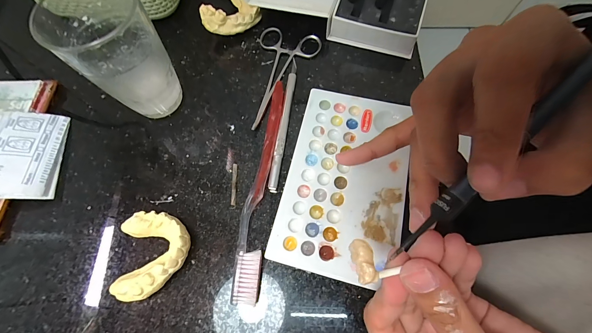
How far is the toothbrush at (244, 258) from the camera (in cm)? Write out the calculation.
Edge pixels: (279, 80), (250, 305)
Physical size parallel to the image plane ≈ 18.8 cm
Apparent size = sqrt((279 - 250)^2 + (305 - 80)^2) = 227 px
Focal length ≈ 260 px
Depth = focal length * physical size / apparent size = 260 * 18.8 / 227 = 21.5 cm
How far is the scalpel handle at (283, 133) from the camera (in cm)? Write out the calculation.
Edge pixels: (294, 59), (271, 192)
Physical size parallel to the image plane ≈ 12.3 cm
Apparent size = sqrt((294 - 271)^2 + (192 - 59)^2) = 135 px
Depth = focal length * physical size / apparent size = 260 * 12.3 / 135 = 23.7 cm
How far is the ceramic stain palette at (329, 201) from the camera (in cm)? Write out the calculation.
Edge pixels: (375, 100), (324, 276)
Physical size parallel to the image plane ≈ 15.1 cm
Apparent size = sqrt((375 - 324)^2 + (276 - 100)^2) = 183 px
Depth = focal length * physical size / apparent size = 260 * 15.1 / 183 = 21.5 cm
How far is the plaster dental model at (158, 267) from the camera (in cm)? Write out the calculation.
Edge pixels: (141, 211), (141, 300)
Physical size parallel to the image plane ≈ 6.6 cm
Apparent size = 300 - 211 = 89 px
Depth = focal length * physical size / apparent size = 260 * 6.6 / 89 = 19.3 cm
